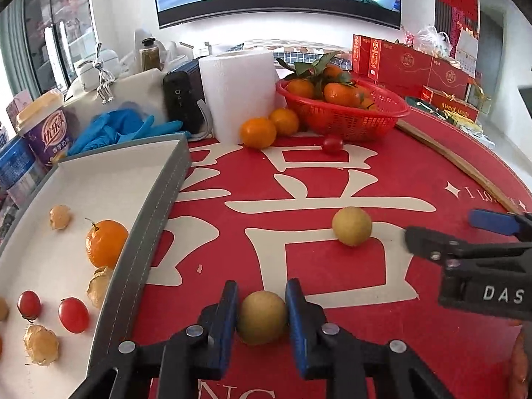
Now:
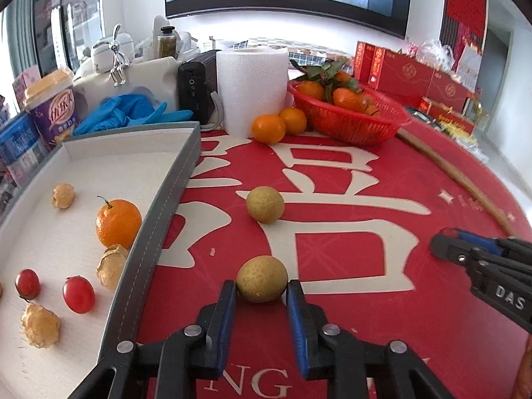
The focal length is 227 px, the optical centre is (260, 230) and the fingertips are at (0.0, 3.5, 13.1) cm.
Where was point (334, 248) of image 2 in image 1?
[328, 258]
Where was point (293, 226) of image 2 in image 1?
[284, 236]
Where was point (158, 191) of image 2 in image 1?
[140, 210]
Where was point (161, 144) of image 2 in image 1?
[148, 158]
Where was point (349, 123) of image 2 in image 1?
[343, 119]
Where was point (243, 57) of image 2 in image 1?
[224, 61]
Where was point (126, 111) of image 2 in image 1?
[116, 127]
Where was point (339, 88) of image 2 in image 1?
[330, 83]
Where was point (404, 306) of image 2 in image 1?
[407, 316]
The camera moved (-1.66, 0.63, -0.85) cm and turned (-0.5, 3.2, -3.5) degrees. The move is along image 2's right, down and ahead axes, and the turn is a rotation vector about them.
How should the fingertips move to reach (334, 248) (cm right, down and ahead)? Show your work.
Same point in image 1: (328, 258)
Lens distortion: small
Corrected for the turn = (328, 258) rotated by (0.5, -3.2, 3.5) degrees = (313, 259)
Shift in x = 313 - 334 = -21 px
Pixels from centre = 313 - 260 = 53 px
Depth = (focal length · move right - pixels from centre · move ahead) / shift = (227 · (-1.66) - 53 · (-0.85)) / (-21) = (-376.82 - (-45.05)) / (-21) = -331.77 / (-21) = 15.8 cm
Right of the camera ≈ 5.3 cm
Down from the camera ≈ 1.3 cm
Offset = (right, down, depth) - fingertips = (5.3, 1.3, 15.8) - (0.0, 3.5, 13.1) = (5.3, -2.2, 2.7) cm
Between the fingers? no
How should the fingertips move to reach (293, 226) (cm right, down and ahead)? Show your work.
Same point in image 1: (284, 236)
Lens distortion: small
Corrected for the turn = (284, 236) rotated by (0.5, -3.2, 3.5) degrees = (271, 235)
Shift in x = 271 - 293 = -22 px
Pixels from centre = 271 - 260 = 11 px
Depth = (focal length · move right - pixels from centre · move ahead) / shift = (227 · (-1.66) - 11 · (-0.85)) / (-22) = (-376.82 - (-9.35)) / (-22) = -367.47 / (-22) = 16.7 cm
Right of the camera = (x - centre x) · depth / focal length = (293 - 260) · 16.7 / 227 = 2.4 cm
Down from the camera = (y - centre y) · depth / focal length = (226 - 230) · 16.7 / 227 = -0.3 cm
Offset = (right, down, depth) - fingertips = (2.4, -0.3, 16.7) - (0.0, 3.5, 13.1) = (2.4, -3.8, 3.6) cm
Between the fingers? no
